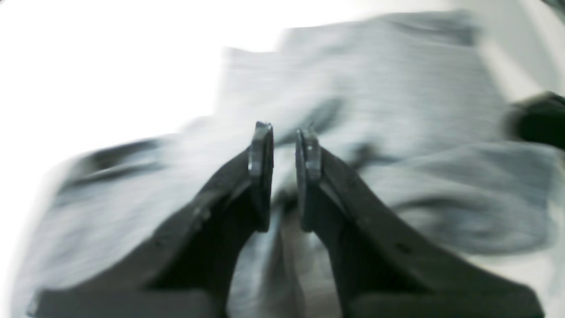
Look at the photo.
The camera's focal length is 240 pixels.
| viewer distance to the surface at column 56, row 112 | 20.9 centimeters |
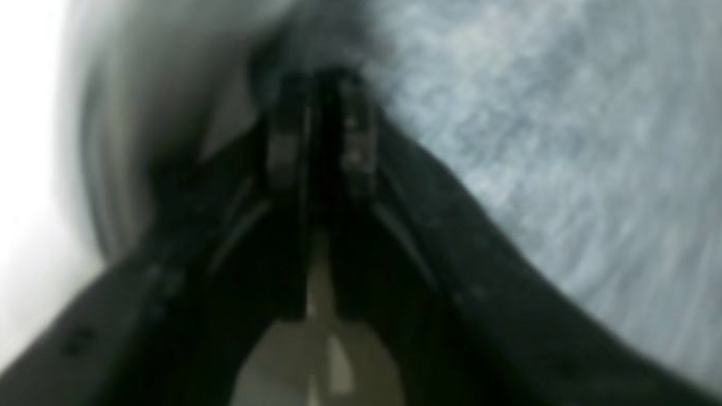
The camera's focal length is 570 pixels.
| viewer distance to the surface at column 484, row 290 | 6.6 centimeters |
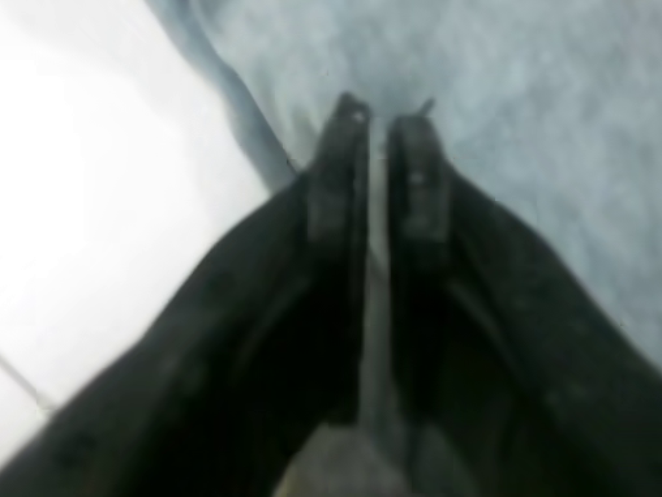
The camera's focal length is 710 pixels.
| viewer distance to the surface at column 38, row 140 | 15.2 centimeters |
